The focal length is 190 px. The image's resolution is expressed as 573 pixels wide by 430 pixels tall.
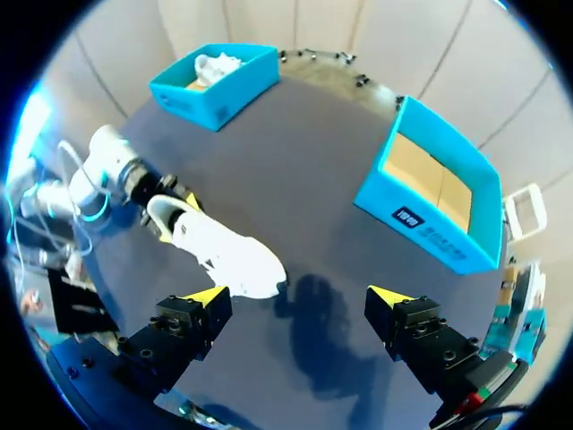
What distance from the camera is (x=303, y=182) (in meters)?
0.412

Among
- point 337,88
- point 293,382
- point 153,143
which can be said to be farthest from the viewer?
point 337,88

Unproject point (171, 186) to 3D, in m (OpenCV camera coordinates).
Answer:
(-0.271, -0.071, 0.330)

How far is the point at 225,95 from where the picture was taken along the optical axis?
1.252 feet

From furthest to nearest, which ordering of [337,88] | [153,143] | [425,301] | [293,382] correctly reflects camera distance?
1. [337,88]
2. [153,143]
3. [293,382]
4. [425,301]

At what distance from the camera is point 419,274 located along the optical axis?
359 mm

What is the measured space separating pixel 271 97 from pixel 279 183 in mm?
318

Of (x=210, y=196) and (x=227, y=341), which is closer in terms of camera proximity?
(x=227, y=341)

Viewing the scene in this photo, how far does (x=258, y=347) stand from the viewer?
1.013 feet

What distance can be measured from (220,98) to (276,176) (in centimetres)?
26.2

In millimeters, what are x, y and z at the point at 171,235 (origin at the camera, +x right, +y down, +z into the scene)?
(-249, 29, 307)

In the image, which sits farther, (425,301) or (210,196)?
(210,196)

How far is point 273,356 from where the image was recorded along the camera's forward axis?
303mm

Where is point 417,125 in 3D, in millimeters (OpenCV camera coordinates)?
(329, -262, 400)

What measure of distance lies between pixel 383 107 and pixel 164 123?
195.8cm

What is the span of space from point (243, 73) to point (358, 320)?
65.5 cm

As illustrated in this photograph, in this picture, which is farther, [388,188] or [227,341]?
[227,341]

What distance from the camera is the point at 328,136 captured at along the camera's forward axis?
17.82 inches

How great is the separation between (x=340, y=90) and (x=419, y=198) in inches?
76.49

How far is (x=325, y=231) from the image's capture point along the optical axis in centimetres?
38.2

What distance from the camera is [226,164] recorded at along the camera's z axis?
0.420 m

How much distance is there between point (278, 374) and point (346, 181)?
45.1cm

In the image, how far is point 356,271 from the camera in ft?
1.181
